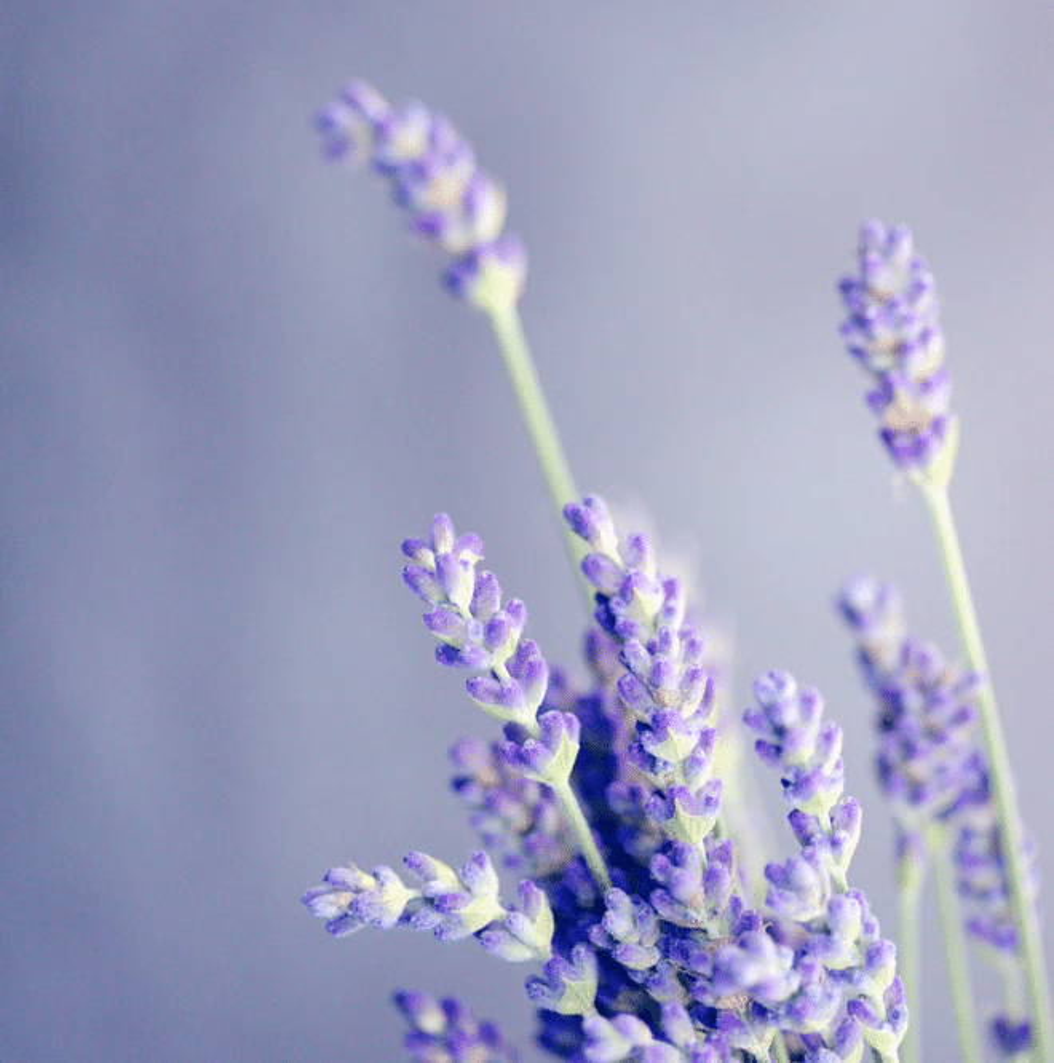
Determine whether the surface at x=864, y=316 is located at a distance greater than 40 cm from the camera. no
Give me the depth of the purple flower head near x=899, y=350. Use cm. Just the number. 25.4
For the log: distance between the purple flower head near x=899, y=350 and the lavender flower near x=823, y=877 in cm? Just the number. 8.3
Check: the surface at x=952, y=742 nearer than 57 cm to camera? yes
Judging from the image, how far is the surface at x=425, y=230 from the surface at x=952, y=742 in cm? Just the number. 12.4
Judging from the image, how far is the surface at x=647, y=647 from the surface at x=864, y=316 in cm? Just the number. 6.4
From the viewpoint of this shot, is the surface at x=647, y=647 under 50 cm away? yes
